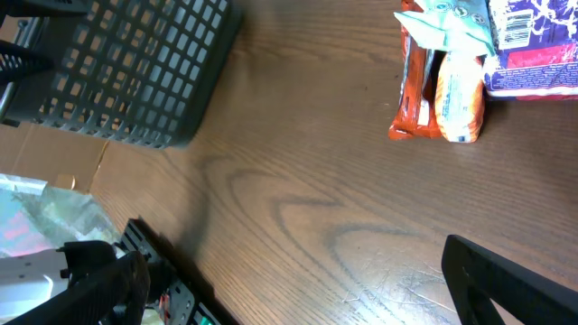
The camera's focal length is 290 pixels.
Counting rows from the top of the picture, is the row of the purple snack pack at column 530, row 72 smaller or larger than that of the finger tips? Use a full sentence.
The row number is smaller for the purple snack pack at column 530, row 72.
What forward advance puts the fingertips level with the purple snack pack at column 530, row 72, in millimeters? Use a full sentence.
In the pointing direction, the distance still to close between the jaws and the purple snack pack at column 530, row 72 is 154 millimeters.
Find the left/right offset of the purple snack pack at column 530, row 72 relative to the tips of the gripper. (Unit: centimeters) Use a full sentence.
Seen from the wrist camera, the purple snack pack at column 530, row 72 is offset from the fingertips by 18.2 centimeters to the right.
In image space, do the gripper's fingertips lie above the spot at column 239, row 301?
Yes.
